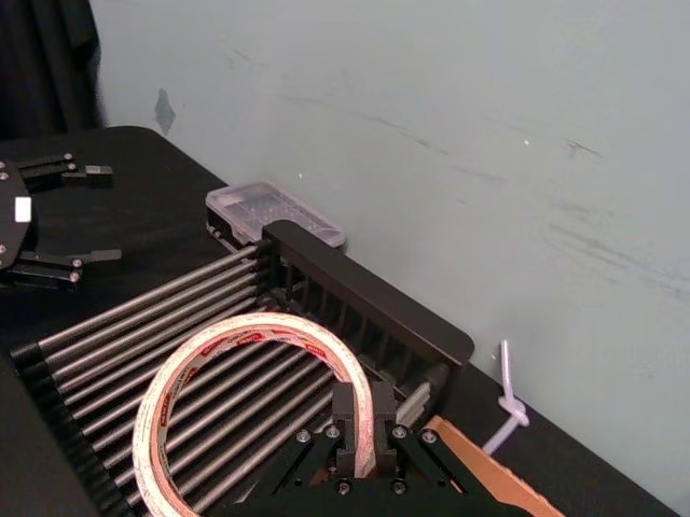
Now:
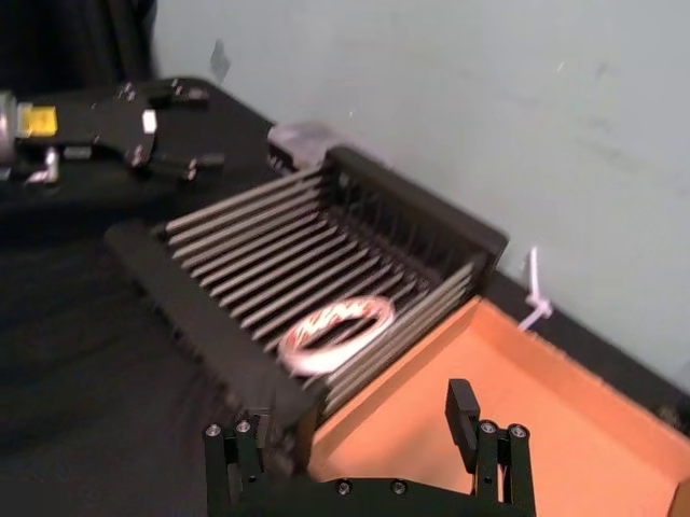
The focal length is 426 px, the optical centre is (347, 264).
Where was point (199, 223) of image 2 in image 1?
[93, 331]
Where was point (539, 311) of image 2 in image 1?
[515, 420]
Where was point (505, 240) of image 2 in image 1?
[469, 349]
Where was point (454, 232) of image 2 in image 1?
[410, 335]
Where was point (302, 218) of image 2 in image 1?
[235, 305]
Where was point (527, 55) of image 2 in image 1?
[489, 126]
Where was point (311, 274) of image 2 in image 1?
[242, 379]
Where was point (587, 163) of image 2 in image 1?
[562, 250]
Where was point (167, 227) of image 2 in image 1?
[43, 343]
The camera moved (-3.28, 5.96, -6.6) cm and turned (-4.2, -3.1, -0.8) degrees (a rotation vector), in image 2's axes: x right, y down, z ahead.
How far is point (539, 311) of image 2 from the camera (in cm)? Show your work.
Match in image 1: (515, 420)
Lens distortion: small
Corrected for the turn = (515, 420) rotated by (4.2, 3.1, 0.8) degrees = (536, 391)
Parallax in y = 391 - 311 = 80 px
Pixels from centre = 391 - 264 = 127 px
Depth = (focal length × move down - pixels from centre × move ahead) / parallax = (426 × 5.96 - 127 × (-6.6)) / 80 = (2538.96 - (-838.2)) / 80 = 3377.16 / 80 = 42.2 cm
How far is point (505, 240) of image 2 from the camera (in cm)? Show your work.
Match in image 1: (469, 349)
Lens distortion: small
Corrected for the turn = (469, 349) rotated by (4.2, 3.1, 0.8) degrees = (492, 320)
Parallax in y = 320 - 240 = 80 px
Pixels from centre = 320 - 264 = 56 px
Depth = (focal length × move down - pixels from centre × move ahead) / parallax = (426 × 5.96 - 56 × (-6.6)) / 80 = (2538.96 - (-369.6)) / 80 = 2908.56 / 80 = 36.4 cm
